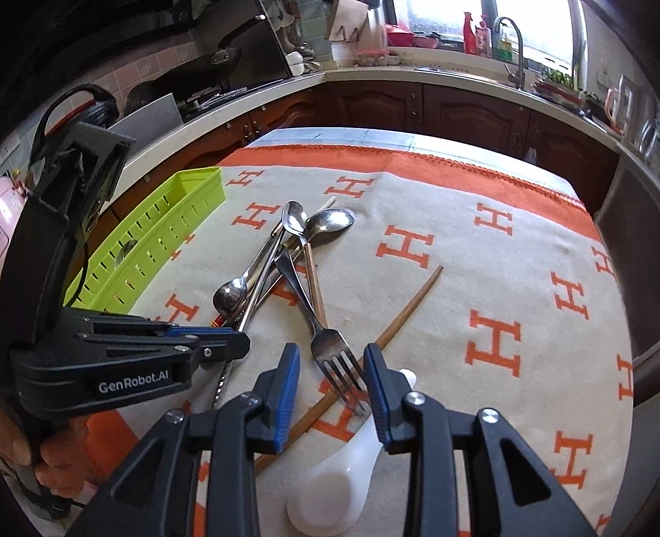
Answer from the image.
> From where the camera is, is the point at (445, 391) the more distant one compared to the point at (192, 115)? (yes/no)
No.
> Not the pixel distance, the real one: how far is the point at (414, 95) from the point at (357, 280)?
78.2 cm.
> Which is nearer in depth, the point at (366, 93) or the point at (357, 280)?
The point at (357, 280).
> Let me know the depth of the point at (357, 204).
26.3 cm.
